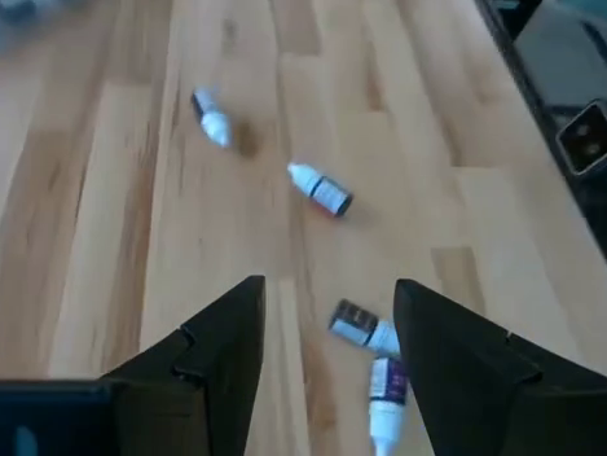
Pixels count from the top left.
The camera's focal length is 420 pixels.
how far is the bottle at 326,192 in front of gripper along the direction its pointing Close to 17.3 centimeters.
